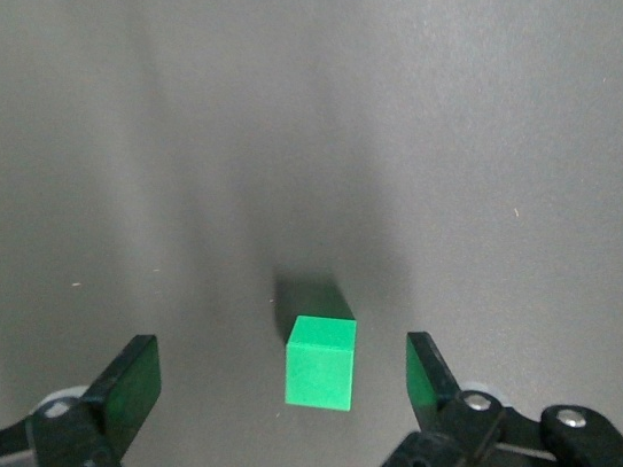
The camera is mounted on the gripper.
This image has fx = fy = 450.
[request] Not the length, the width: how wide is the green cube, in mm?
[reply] 35 mm
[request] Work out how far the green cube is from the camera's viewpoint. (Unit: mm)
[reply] 228 mm
